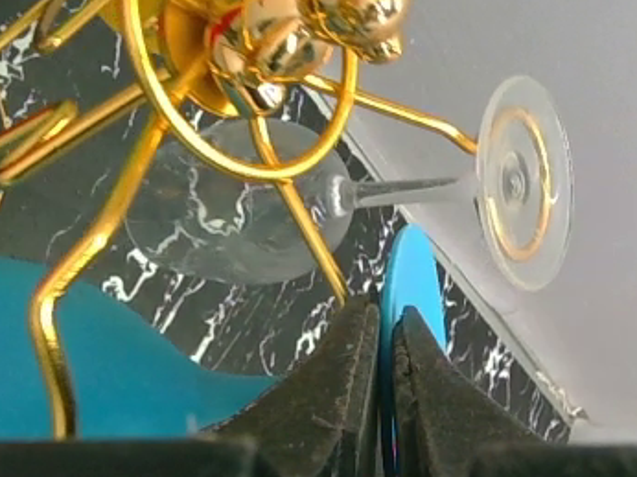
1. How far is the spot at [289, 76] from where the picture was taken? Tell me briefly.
15.1 centimetres.
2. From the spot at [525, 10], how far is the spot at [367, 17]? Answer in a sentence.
The distance is about 40.5 centimetres.
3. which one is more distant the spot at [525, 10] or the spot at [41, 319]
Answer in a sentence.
The spot at [525, 10] sits farther back.
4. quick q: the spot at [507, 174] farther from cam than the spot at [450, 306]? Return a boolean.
False
